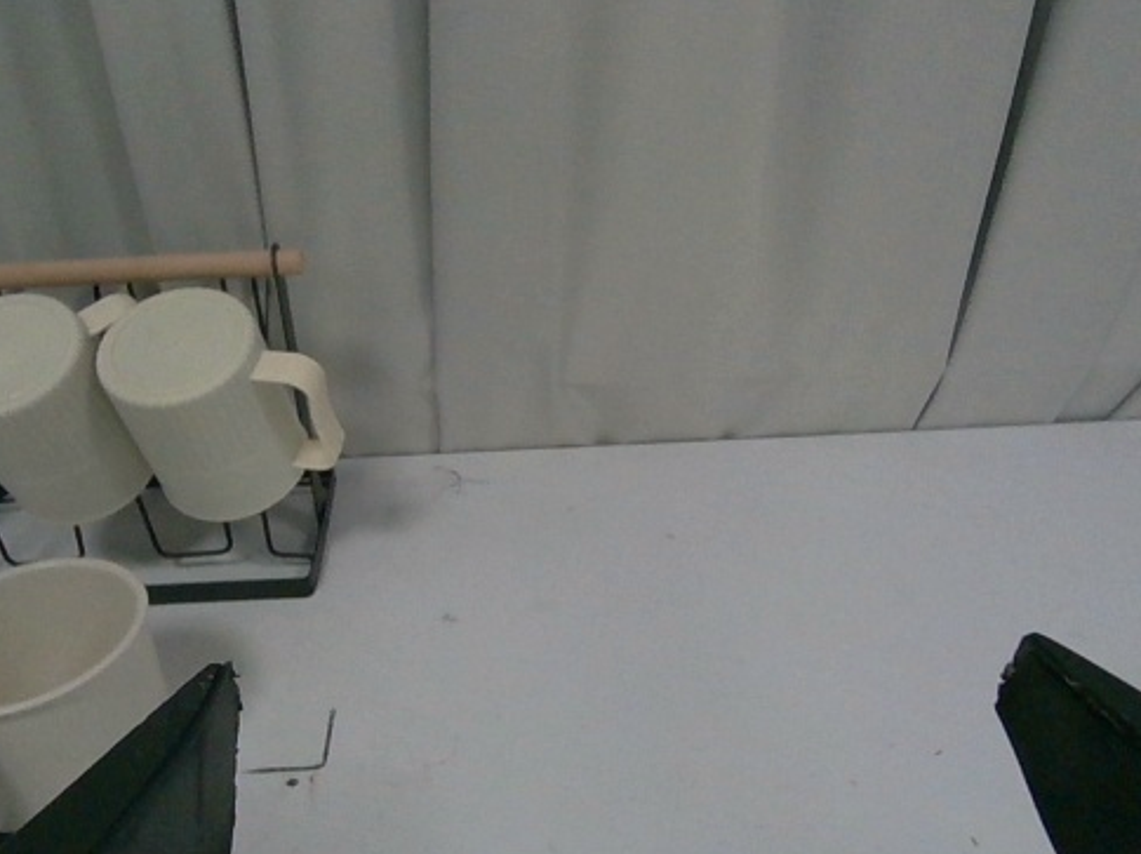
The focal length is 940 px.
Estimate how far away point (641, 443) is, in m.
0.658
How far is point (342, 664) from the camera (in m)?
0.476
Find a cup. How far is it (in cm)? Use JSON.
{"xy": [189, 375], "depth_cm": 42.3}
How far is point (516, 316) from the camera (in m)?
0.585
